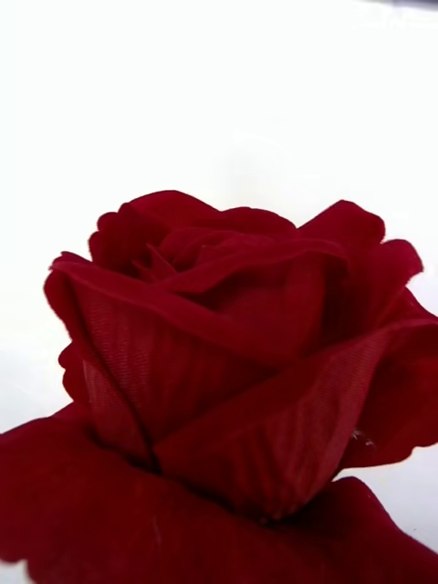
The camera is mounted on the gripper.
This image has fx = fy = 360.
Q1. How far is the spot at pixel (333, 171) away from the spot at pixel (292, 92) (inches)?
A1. 2.4 inches.

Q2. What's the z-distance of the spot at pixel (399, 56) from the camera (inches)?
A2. 10.1 inches.

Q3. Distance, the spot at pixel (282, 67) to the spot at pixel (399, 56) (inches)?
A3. 3.6 inches.

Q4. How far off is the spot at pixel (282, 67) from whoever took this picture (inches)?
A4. 9.4 inches.

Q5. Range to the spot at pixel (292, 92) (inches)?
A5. 9.3 inches.

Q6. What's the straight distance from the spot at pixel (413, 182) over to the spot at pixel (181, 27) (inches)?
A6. 7.3 inches.

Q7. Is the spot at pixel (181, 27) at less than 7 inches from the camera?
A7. No.

